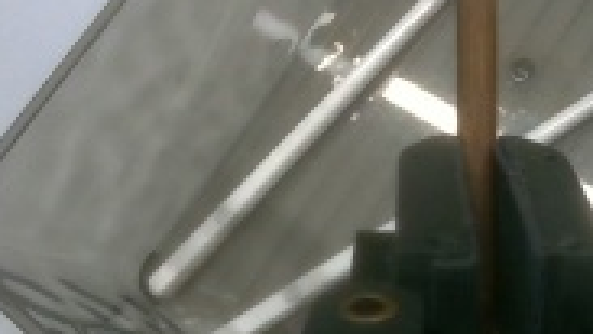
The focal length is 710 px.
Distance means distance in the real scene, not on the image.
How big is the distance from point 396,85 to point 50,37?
0.502 ft

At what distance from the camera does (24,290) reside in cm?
18.3

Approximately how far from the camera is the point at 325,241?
0.738 ft

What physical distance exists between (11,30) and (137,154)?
12.6 cm

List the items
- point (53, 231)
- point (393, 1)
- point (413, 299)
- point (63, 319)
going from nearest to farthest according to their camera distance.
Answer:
point (413, 299) → point (63, 319) → point (53, 231) → point (393, 1)

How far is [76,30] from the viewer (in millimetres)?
301

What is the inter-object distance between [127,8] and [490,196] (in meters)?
0.133

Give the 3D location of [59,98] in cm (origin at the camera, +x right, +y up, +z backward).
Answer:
(-5.9, 1.8, -19.2)

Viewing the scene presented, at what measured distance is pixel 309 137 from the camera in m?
0.233

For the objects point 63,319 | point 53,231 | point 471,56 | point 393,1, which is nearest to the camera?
point 471,56

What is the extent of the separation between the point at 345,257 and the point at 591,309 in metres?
0.147

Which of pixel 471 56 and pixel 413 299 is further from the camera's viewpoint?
pixel 471 56

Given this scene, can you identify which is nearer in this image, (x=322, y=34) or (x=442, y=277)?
(x=442, y=277)

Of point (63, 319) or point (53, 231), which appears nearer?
point (63, 319)

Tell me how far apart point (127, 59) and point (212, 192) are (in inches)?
2.34

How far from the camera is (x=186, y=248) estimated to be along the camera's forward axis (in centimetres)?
23.6

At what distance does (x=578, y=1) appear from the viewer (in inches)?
8.46

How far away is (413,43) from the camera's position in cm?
23.4

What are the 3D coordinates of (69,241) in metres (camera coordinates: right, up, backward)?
(-0.064, -0.021, -0.219)

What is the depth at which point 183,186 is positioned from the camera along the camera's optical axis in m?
0.245

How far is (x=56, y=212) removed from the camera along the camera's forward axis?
210 millimetres

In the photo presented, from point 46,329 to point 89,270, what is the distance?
55 millimetres

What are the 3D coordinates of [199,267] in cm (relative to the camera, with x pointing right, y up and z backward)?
(-3.0, -3.2, -23.7)
